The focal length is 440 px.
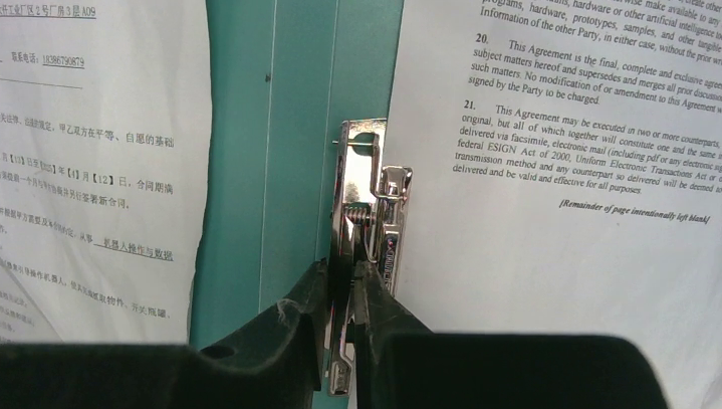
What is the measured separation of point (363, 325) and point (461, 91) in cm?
10.9

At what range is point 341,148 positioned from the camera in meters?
0.158

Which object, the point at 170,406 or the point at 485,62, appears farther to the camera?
the point at 485,62

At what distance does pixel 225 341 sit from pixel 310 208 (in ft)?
0.317

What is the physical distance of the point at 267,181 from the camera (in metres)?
0.167

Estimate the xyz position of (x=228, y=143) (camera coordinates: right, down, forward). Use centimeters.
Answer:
(-5.0, -2.3, 16.6)

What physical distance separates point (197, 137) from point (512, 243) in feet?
0.431

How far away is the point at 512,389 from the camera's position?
3.1 centimetres

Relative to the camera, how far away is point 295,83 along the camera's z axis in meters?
0.153

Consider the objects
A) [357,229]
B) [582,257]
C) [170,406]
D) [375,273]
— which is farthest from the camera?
[582,257]

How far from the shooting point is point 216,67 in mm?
160

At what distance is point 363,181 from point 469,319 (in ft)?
0.246

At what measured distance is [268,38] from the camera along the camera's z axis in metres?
0.151

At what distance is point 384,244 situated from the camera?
16.1 centimetres

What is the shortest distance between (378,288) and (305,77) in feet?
0.263

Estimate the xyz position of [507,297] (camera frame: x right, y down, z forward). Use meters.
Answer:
(0.061, 0.039, 0.179)

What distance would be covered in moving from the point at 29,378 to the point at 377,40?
5.64 inches

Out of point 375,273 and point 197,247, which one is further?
point 197,247

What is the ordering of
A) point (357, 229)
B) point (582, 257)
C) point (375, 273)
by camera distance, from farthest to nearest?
1. point (582, 257)
2. point (357, 229)
3. point (375, 273)

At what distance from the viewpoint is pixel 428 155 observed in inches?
6.58

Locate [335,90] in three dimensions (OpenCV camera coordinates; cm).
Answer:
(-0.9, -4.0, 15.5)

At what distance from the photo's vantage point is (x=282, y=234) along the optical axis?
0.574 feet

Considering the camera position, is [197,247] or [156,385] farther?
[197,247]
